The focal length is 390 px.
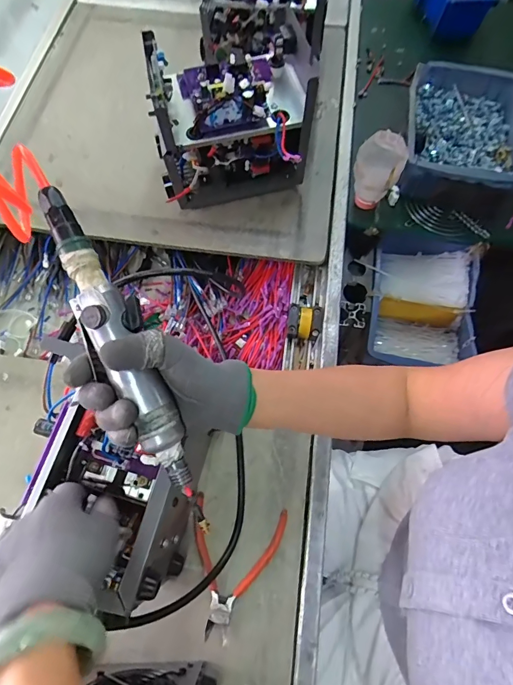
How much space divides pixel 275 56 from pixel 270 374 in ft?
1.56

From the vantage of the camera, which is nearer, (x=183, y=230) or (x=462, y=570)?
(x=462, y=570)

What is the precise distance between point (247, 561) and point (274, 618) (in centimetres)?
6.4

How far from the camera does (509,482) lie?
244mm

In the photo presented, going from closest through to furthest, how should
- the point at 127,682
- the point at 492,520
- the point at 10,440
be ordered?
the point at 492,520, the point at 127,682, the point at 10,440

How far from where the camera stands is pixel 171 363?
31.6cm

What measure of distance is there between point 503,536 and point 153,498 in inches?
11.32

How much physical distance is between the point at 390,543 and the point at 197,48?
34.75 inches

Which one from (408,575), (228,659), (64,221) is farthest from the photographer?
(228,659)

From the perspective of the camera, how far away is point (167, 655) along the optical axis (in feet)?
1.38

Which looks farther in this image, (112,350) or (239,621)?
(239,621)

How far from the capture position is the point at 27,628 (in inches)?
8.65

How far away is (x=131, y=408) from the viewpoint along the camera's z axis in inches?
11.89

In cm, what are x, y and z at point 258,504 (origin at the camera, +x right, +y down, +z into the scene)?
(0.2, 20.0, 48.2)

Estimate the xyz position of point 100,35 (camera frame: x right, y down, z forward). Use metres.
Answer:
(-0.314, -0.620, 0.783)

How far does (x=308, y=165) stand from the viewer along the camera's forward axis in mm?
666

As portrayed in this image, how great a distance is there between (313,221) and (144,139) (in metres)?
0.33

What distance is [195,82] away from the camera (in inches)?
21.09

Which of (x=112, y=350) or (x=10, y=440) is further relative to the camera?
(x=10, y=440)

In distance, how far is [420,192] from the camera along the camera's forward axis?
2.005 ft

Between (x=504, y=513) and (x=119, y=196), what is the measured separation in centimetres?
66.1

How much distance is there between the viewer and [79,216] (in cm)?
63.3

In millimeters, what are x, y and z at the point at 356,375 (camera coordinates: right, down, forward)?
(104, 35, 402)
